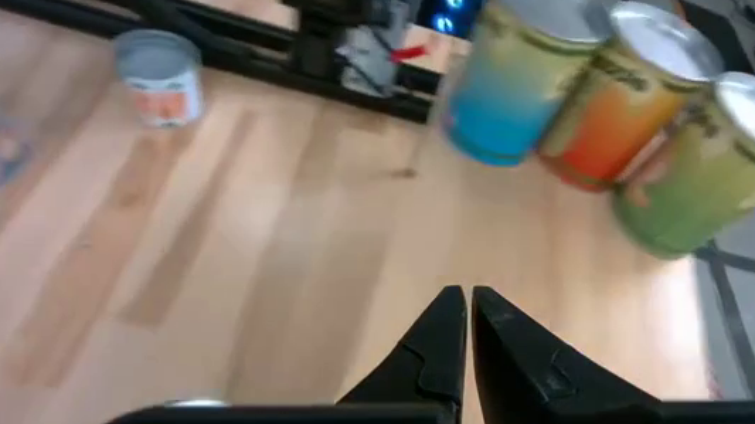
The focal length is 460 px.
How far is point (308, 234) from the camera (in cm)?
40.6
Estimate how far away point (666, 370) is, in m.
0.256
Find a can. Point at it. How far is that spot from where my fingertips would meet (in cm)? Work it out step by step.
Where the fingertips would meet: at (477, 314), depth ≈ 10.9 cm
Can: at (750, 142), depth ≈ 23.9 cm
Forward = object depth - fingertip depth = 23.9 - 10.9 = 13.0 cm
Right of the fingertips ≈ 15.6 cm
Down from the fingertips ≈ -6.7 cm
Total distance = √(forward² + right² + down²) = √(13.0² + 15.6² + (-6.7)²) = 21.4 cm
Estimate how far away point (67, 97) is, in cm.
41.4
